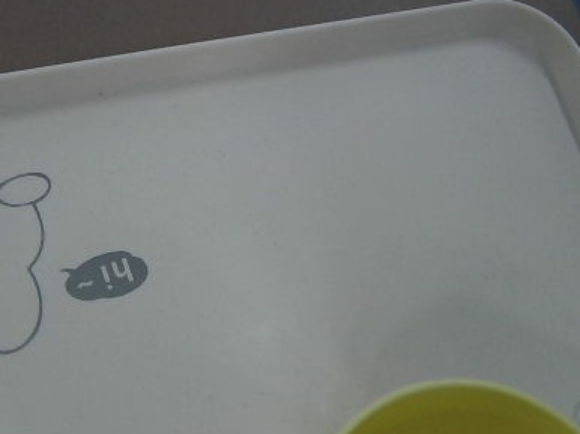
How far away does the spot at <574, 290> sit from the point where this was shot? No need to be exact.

approx. 11 inches

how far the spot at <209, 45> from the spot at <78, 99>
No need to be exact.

approx. 2 inches

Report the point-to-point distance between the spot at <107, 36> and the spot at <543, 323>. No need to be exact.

approx. 8 inches

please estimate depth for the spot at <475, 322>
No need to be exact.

approx. 10 inches

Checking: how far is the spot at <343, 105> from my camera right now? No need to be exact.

approx. 11 inches

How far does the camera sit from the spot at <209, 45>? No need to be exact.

approx. 11 inches

